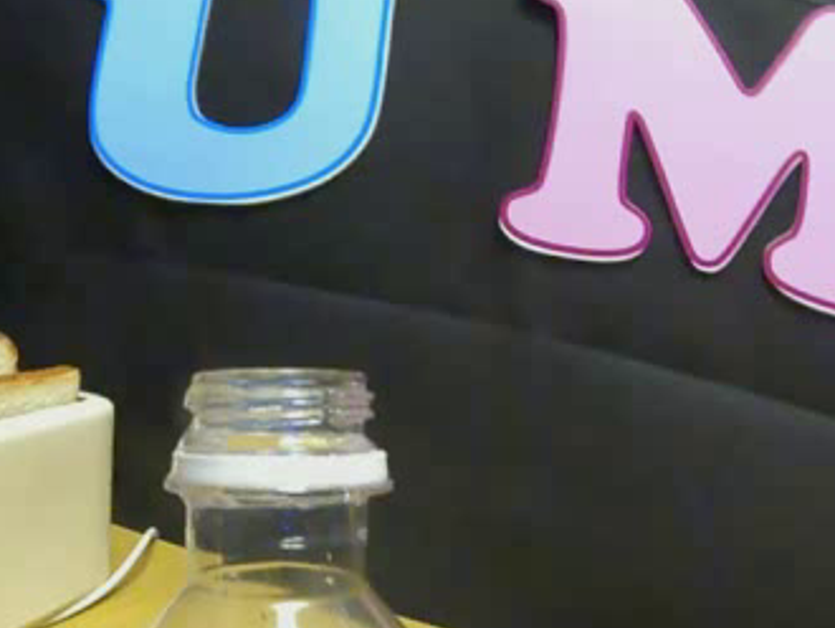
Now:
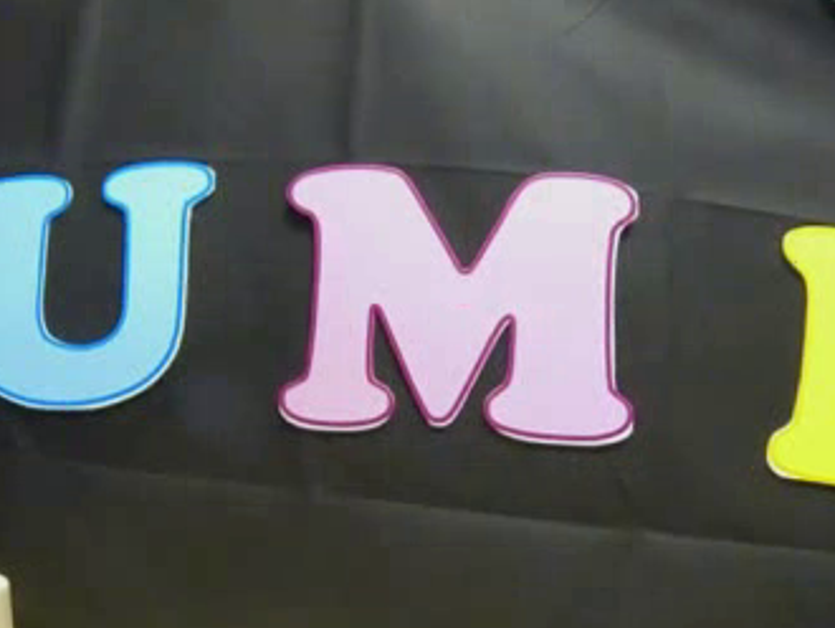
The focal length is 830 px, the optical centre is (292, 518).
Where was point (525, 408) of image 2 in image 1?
[813, 267]
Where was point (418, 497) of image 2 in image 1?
[667, 360]
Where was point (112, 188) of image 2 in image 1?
out of view
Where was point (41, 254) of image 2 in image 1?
[199, 27]
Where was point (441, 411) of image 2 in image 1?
[711, 252]
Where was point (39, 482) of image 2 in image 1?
[173, 296]
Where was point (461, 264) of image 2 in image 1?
[744, 83]
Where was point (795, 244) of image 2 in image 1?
out of view
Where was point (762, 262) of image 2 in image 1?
out of view
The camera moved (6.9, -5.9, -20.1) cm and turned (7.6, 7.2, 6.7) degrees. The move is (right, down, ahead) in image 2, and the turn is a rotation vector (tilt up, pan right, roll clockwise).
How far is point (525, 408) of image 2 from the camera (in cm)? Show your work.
Same point in image 1: (813, 267)
Lens distortion: too large to triangulate
Depth ≈ 75.9 cm
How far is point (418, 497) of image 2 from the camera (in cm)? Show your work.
Same point in image 1: (667, 360)
Lens distortion: too large to triangulate
Depth ≈ 79.8 cm
